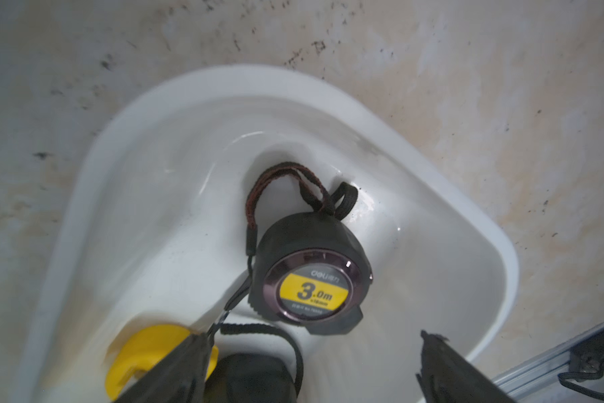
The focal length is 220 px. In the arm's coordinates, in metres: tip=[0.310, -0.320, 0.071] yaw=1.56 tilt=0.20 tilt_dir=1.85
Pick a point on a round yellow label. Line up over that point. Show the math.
Round yellow label: at (309, 279)
Spot straight below the gripper: (299, 310)
Error right in the image ≈ 0.005 m
Error up in the image ≈ 0.017 m
Image right, in the arm's axes = (cos(yaw), sin(yaw)) = (cos(1.56), sin(1.56)) = (0.011, 1.000)
Image up, in the arm's axes = (-sin(yaw), cos(yaw)) = (-1.000, 0.011)
Move = error right × image right + error up × image up = 0.005 × (0.011, 1.000) + 0.017 × (-1.000, 0.011) = (-0.017, 0.005) m
Target = tip + move = (0.310, -0.320) + (-0.017, 0.005) = (0.293, -0.315) m
Distance to move = √((-0.017)² + 0.005²) = 0.018 m
Lined up before the move (within 0.02 m)? 0.018 < 0.02, so yes
